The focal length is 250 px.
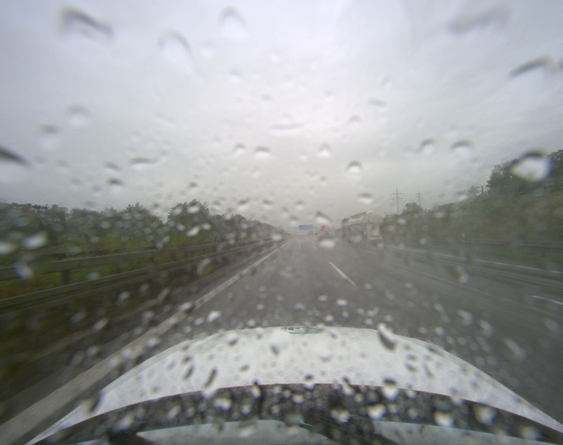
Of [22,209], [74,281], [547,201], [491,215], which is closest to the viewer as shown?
[74,281]

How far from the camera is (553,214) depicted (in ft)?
54.2

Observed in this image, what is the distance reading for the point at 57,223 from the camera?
34.1 meters

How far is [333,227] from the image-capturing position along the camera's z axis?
2894cm

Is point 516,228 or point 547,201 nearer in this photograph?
point 516,228

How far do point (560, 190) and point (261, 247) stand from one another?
89.1ft

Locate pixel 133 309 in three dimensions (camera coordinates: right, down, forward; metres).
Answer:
(-3.25, 1.90, 5.67)

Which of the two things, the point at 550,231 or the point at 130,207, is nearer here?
the point at 550,231

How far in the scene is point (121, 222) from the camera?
41741 millimetres

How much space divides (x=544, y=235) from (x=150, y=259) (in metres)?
22.5

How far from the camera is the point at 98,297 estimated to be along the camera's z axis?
5.98m

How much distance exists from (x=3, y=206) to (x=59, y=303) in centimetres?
3522

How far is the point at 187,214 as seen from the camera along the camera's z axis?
242 feet

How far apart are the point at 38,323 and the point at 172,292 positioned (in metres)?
3.10

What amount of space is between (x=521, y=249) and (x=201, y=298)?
674 inches

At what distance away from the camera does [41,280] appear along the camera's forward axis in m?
5.58

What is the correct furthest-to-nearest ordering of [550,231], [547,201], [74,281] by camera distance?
[547,201]
[550,231]
[74,281]

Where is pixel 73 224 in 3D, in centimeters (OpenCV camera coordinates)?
(-2905, 29, 3705)

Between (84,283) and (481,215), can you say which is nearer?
(84,283)

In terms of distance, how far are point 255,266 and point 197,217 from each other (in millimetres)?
66576

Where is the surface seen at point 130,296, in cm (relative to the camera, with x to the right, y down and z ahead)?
(-377, 185, 649)

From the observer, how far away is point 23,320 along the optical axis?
4.16 m

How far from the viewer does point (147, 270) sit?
22.1 feet
